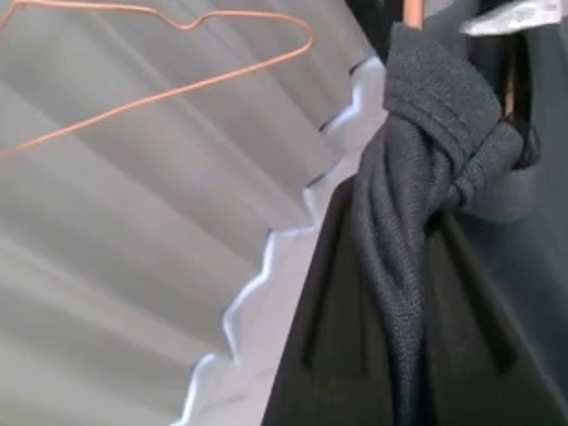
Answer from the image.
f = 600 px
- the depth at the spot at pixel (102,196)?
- About 4.2 ft.
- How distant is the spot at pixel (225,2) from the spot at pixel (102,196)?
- About 1.7 ft.
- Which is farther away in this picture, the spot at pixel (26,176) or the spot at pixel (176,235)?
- The spot at pixel (176,235).
